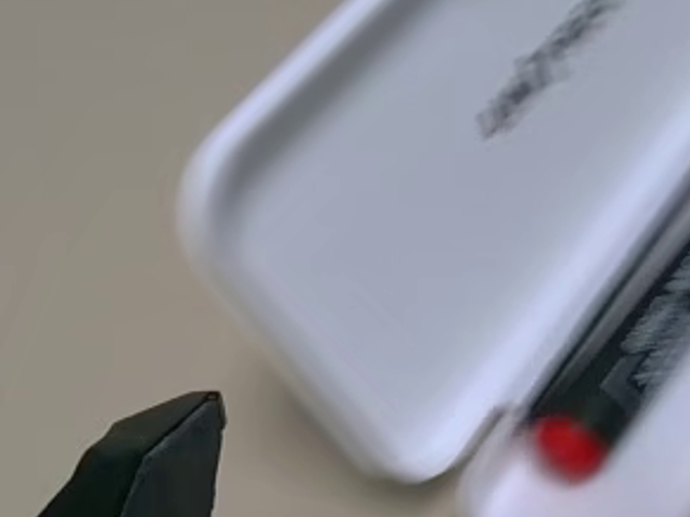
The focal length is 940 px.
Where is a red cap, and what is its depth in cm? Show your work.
Location: (567, 444)
Edge pixels: (536, 424), (597, 469)
Size in pixels = sqrt((597 - 536)^2 + (469 - 424)^2) = 76 px
Actual size: about 1.6 cm
Depth = focal length * actual size / size in pixels = 940 * 1.6 / 76 = 19.8 cm
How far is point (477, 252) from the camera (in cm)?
20.6
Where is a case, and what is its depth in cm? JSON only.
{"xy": [537, 96], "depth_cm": 21.3}
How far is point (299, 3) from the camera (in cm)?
32.5
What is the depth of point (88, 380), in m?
0.243
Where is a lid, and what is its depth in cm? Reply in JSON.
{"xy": [425, 200], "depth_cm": 19.4}
